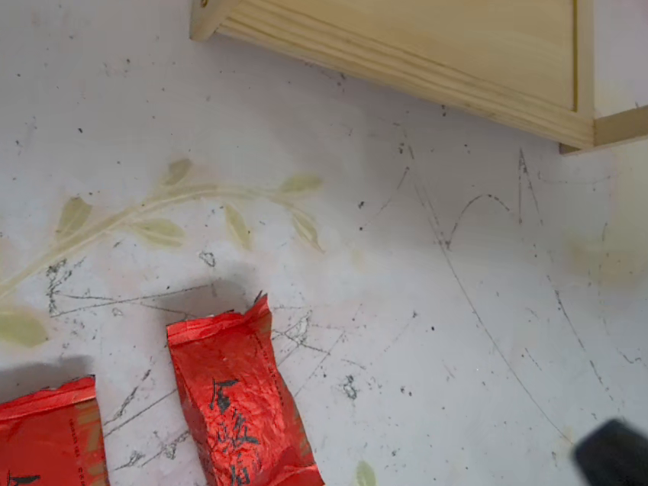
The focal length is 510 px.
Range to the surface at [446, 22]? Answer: approx. 34.1 cm
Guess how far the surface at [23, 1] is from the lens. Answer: approx. 21.3 cm
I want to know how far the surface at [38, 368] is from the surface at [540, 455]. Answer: approx. 33.4 cm
